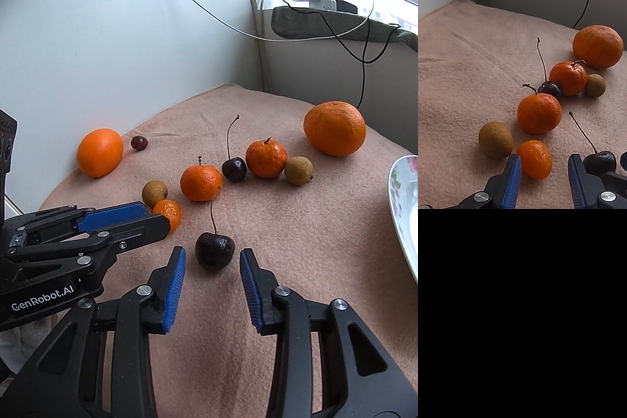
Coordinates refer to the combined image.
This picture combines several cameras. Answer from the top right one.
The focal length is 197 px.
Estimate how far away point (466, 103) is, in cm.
16.6
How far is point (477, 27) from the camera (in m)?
0.27
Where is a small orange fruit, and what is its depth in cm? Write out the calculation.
Location: (534, 159)
Edges: (528, 140), (543, 178)
Span in the image = √((543 − 528)² + (178 − 140)²) = 41 px
True span ≈ 2.9 cm
Depth = focal length × true span ÷ span in the image = 197 × 2.9 ÷ 41 = 13.9 cm
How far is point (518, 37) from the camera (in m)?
0.27
